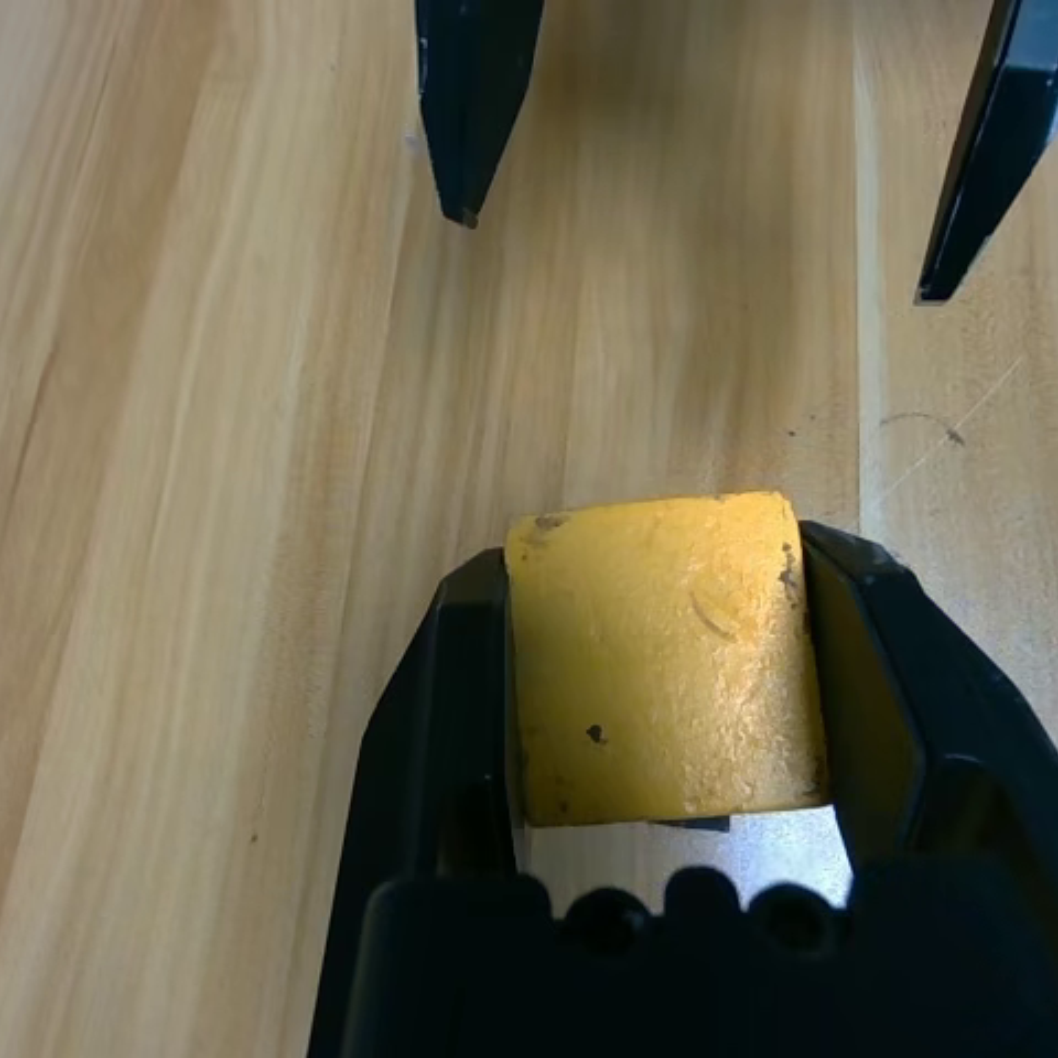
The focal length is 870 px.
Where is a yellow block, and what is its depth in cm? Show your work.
Pixel: (662, 649)
Edge pixels: (648, 503), (679, 817)
Apparent size = √((679 - 648)² + (817 - 503)²) = 316 px
Real size ≈ 4.3 cm
Depth = focal length · real size / apparent size = 870 · 4.3 / 316 = 11.8 cm
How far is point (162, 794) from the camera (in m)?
0.232
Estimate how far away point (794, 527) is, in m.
0.120
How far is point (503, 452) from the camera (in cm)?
25.1
